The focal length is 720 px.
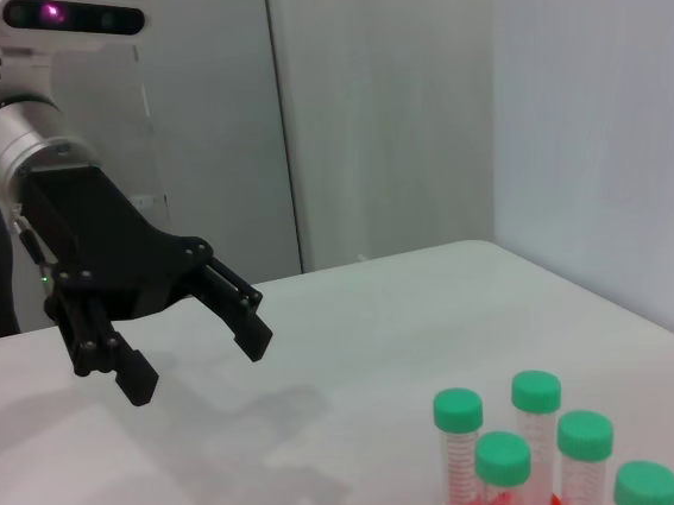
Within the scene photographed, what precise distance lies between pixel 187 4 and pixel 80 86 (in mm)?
395

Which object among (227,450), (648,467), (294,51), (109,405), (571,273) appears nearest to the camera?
(648,467)

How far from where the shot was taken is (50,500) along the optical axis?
464 mm

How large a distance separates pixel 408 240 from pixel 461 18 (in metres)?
0.508

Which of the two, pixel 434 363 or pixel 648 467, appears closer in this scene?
pixel 648 467

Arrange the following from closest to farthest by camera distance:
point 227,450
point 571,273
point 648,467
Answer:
point 648,467
point 227,450
point 571,273

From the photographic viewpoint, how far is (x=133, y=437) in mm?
526

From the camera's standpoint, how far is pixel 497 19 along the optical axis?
804 mm

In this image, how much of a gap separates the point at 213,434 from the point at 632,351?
0.347 m

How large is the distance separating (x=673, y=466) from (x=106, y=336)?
0.355 metres

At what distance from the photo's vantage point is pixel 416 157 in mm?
1413

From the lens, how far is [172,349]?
65.6 centimetres

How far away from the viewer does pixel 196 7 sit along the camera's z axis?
7.096ft

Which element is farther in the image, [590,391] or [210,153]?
[210,153]

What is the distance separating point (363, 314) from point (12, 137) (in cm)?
38.4

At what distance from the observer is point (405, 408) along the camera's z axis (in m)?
0.539

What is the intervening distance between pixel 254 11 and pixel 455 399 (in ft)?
6.901

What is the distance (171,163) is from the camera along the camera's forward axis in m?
2.249

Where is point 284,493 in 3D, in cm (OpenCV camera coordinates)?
(-3.3, 15.2, 45.4)

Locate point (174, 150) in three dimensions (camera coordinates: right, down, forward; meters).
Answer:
(-0.504, -0.317, 2.240)

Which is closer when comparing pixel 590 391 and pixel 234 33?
pixel 590 391

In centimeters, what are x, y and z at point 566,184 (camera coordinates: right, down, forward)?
(23.5, -6.9, 73.9)

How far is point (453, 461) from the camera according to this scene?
31.2 cm
